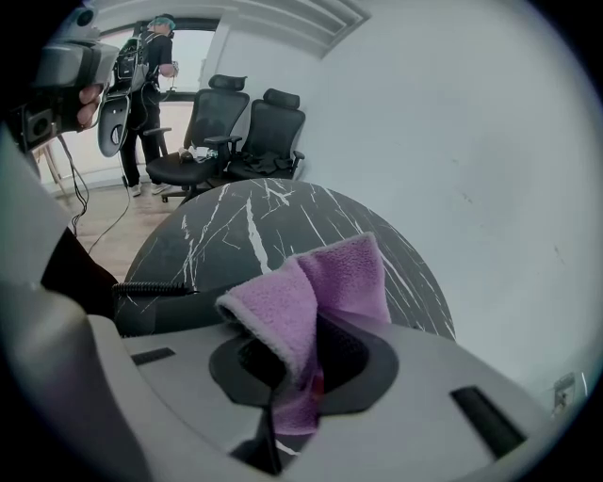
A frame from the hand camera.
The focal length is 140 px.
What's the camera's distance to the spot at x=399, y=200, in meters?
0.547 m from the camera.
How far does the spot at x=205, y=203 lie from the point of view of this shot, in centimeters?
It's 26.4 cm away.
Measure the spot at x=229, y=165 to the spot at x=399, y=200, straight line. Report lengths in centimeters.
It comes to 112.1 cm.
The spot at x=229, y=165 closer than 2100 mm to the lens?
yes
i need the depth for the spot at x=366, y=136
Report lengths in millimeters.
Roughly 639 mm.
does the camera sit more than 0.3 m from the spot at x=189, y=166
yes
